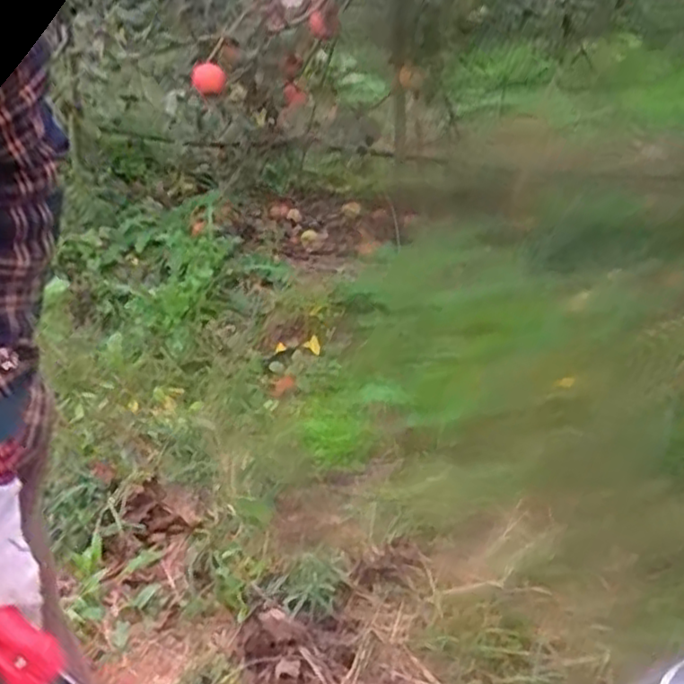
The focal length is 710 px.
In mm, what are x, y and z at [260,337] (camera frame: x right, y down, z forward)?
(-216, -13, 1899)

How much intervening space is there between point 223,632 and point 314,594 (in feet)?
0.49

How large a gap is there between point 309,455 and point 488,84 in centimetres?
166.8

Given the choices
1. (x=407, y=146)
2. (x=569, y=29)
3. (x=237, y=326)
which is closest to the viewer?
(x=237, y=326)

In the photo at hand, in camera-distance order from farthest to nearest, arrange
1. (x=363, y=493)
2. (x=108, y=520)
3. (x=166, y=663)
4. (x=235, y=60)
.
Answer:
(x=235, y=60)
(x=363, y=493)
(x=108, y=520)
(x=166, y=663)

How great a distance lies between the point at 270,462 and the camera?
132.5cm

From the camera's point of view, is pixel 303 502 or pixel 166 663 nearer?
pixel 166 663

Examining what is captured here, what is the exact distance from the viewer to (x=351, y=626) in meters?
1.00

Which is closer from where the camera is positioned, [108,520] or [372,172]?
[108,520]

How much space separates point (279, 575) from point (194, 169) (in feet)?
6.83

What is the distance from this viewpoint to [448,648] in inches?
38.05

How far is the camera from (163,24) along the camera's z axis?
175.8cm

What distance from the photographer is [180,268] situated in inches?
81.05

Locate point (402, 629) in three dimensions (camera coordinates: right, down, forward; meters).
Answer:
(0.087, 0.414, 1.026)

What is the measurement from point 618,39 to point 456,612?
6.039 feet

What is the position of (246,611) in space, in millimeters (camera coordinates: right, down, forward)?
(-142, 401, 1061)

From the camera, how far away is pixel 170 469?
1345 millimetres

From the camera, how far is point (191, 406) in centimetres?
155.6

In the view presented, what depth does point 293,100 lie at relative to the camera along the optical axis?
1.86 metres

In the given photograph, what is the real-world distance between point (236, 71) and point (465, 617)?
1.36 m

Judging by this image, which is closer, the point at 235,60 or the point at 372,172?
the point at 235,60

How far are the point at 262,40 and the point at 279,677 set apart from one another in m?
1.34

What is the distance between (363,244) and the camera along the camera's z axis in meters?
2.33
